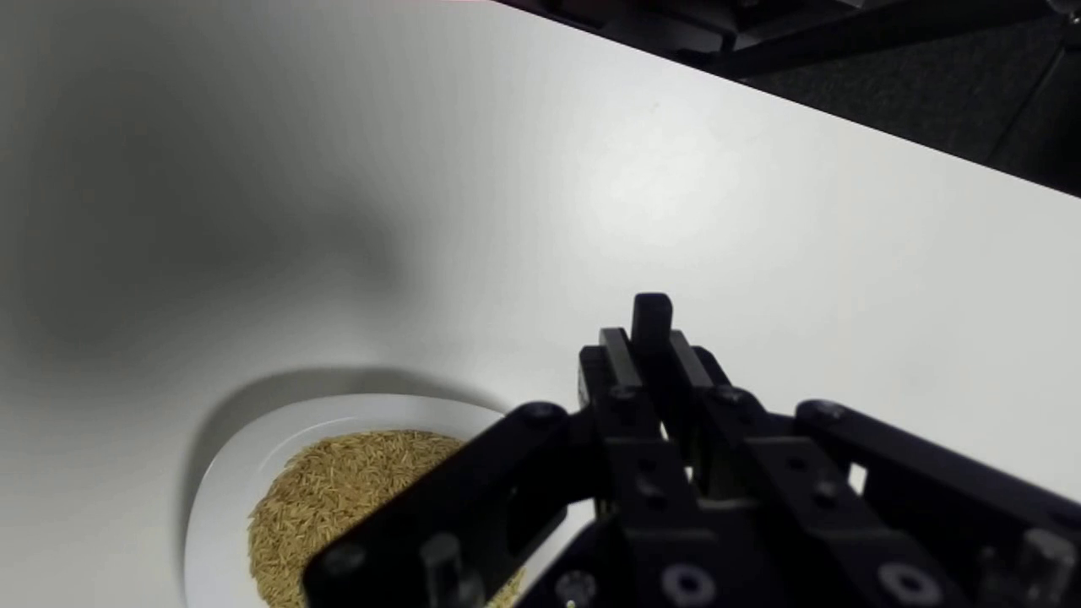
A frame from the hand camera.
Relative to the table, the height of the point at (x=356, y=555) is 24.1 cm.
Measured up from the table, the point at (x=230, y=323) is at 0.0 cm.
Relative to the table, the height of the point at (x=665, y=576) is 25.9 cm.
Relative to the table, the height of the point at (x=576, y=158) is 0.0 cm.
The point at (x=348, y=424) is 2.3 cm above the table.
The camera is 31.6 cm above the table.
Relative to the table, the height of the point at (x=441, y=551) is 24.1 cm.
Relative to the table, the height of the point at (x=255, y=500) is 2.1 cm.
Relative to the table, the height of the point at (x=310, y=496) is 1.6 cm.
